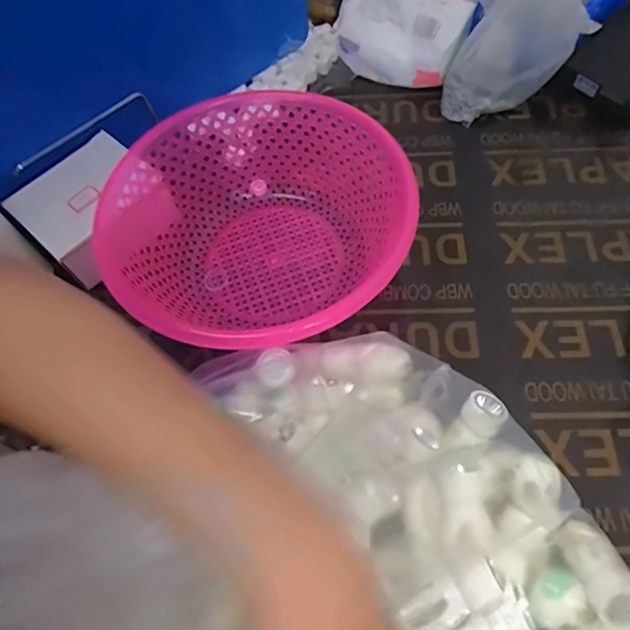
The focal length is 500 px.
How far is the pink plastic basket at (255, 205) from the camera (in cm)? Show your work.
Opposite edges: (92, 225), (418, 223)
True span ≈ 29.9 cm
Span in the image = √((418 - 92)² + (225 - 223)²) = 326 px
Depth = focal length · true span / span in the image = 500 · 29.9 / 326 = 45.9 cm
